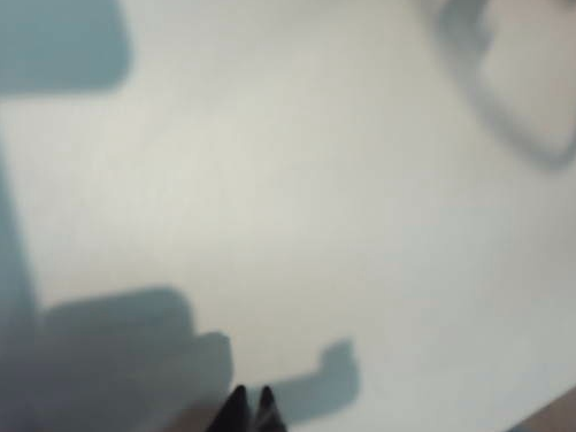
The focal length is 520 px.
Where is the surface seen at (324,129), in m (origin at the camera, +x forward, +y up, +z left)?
(0.122, 0.020, -0.009)

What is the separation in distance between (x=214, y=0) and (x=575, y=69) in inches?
4.29

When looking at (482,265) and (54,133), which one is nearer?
(54,133)

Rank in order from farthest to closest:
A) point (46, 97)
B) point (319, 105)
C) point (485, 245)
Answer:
1. point (485, 245)
2. point (319, 105)
3. point (46, 97)

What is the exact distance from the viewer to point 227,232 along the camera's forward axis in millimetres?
118

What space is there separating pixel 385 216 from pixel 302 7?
0.181 ft

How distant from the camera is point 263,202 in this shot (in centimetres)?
12.0

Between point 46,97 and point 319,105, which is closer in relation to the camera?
point 46,97

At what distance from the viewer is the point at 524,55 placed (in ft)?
0.465

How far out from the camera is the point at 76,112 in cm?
10.0

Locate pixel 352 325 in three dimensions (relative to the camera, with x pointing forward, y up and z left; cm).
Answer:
(13.7, -2.9, -1.7)

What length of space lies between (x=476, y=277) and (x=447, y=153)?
39mm

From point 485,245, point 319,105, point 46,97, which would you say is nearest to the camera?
point 46,97

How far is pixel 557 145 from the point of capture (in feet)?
0.506

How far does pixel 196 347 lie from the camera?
0.120m

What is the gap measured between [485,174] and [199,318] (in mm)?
87

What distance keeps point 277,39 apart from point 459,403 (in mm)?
119

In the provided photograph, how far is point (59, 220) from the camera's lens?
0.103m

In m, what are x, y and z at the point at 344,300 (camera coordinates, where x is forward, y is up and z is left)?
(0.135, -0.022, -0.015)

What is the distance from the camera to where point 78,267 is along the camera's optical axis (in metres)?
0.107

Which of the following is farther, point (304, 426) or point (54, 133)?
point (304, 426)

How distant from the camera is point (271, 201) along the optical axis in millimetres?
121

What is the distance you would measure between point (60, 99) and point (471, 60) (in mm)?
99
